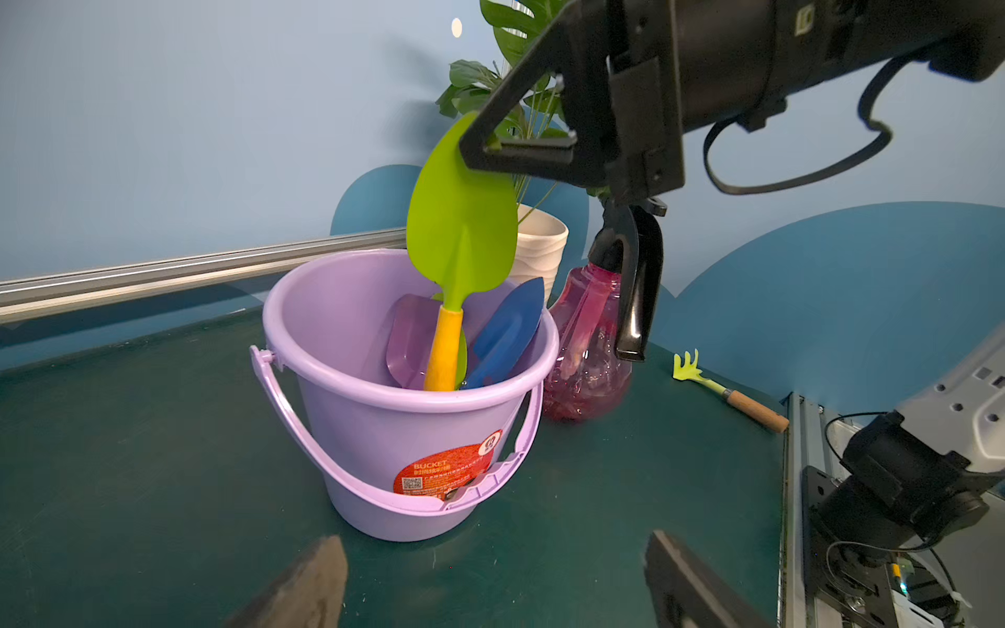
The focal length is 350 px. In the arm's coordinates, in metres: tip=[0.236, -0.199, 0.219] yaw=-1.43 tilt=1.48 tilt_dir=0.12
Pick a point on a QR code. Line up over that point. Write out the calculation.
QR code: pixel (411, 483)
Spot straight below the gripper: below the picture
Error right in the picture: about -0.035 m
Error up in the picture: about 0.096 m
Picture right, in the arm's axes = (cos(yaw), sin(yaw)) = (cos(-1.43), sin(-1.43)) = (0.140, -0.990)
Picture up, in the arm's axes = (-sin(yaw), cos(yaw)) = (0.990, 0.140)
Move = error right * picture right + error up * picture up = -0.035 * (0.140, -0.990) + 0.096 * (0.990, 0.140) = (0.090, 0.048) m
Target = tip + move = (0.236, -0.199) + (0.090, 0.048) = (0.326, -0.151) m
Distance to move = sqrt(0.090^2 + 0.048^2) = 0.102 m
Already lined up (within 0.02 m)? 0.102 >= 0.02, so no
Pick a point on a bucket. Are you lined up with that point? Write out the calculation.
Bucket: pixel (369, 435)
Spot straight below the gripper: below the picture
Error right in the picture: about -0.060 m
Error up in the picture: about 0.090 m
Picture right, in the arm's axes = (cos(yaw), sin(yaw)) = (cos(-1.43), sin(-1.43)) = (0.140, -0.990)
Picture up, in the arm's axes = (-sin(yaw), cos(yaw)) = (0.990, 0.140)
Move = error right * picture right + error up * picture up = -0.060 * (0.140, -0.990) + 0.090 * (0.990, 0.140) = (0.081, 0.072) m
Target = tip + move = (0.236, -0.199) + (0.081, 0.072) = (0.317, -0.127) m
Distance to move = sqrt(0.081^2 + 0.072^2) = 0.108 m
Lined up (within 0.02 m)? 0.108 >= 0.02, so no
